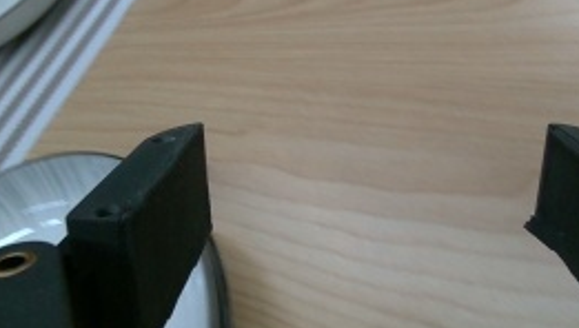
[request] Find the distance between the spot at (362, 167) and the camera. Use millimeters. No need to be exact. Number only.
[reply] 202
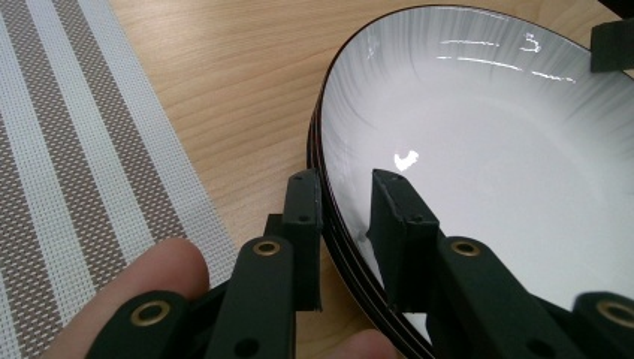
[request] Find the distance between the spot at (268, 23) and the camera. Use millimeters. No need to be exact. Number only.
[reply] 208
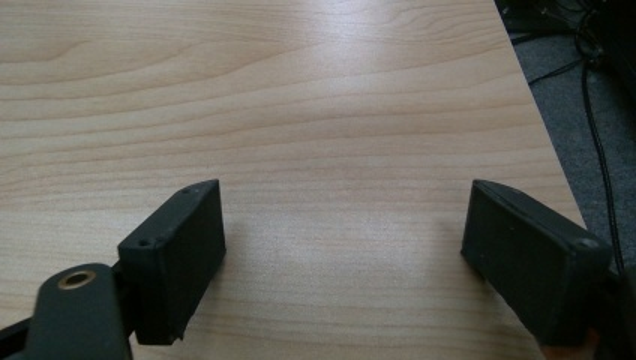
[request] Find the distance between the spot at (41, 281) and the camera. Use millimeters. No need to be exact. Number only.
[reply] 99
